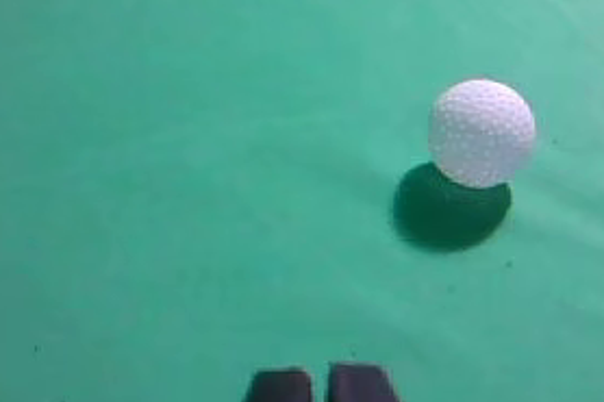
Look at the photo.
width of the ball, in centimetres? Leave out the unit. 3.7
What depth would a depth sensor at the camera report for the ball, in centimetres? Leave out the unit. 37.6
